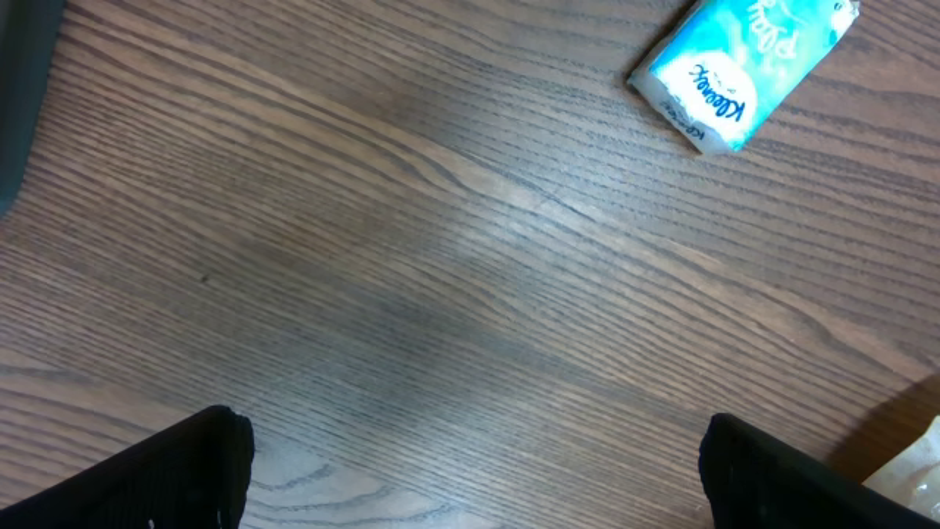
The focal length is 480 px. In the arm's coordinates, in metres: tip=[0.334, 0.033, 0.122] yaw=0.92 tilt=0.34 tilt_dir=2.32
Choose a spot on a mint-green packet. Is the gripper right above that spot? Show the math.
Mint-green packet: at (720, 74)
Where the gripper would land: (452, 304)
Gap right in the picture ≈ 0.105 m
Gap up in the picture ≈ 0.099 m
Picture right, in the arm's axes = (cos(yaw), sin(yaw)) = (cos(0.92), sin(0.92)) = (0.606, 0.796)
Picture up, in the arm's axes = (-sin(yaw), cos(yaw)) = (-0.796, 0.606)
Move = gap right × picture right + gap up × picture up = 0.105 × (0.606, 0.796) + 0.099 × (-0.796, 0.606) = (-0.015, 0.144) m
New position = tip + move = (0.334, 0.033) + (-0.015, 0.144) = (0.319, 0.177) m
Distance to move = √((-0.015)² + 0.144²) = 0.145 m
Lined up (within 0.02 m)? 0.145 ≥ 0.02, so no
